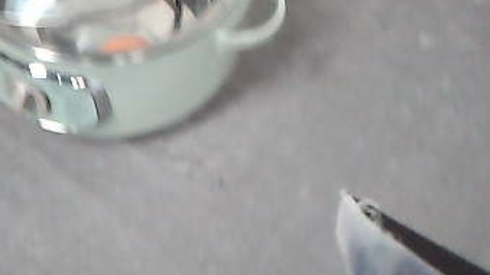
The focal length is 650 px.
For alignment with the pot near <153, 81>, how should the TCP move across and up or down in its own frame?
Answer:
right: 0.4 cm / down: 10.0 cm
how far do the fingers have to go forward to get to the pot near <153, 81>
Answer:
~33.7 cm
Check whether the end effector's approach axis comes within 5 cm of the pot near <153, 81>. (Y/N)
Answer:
N
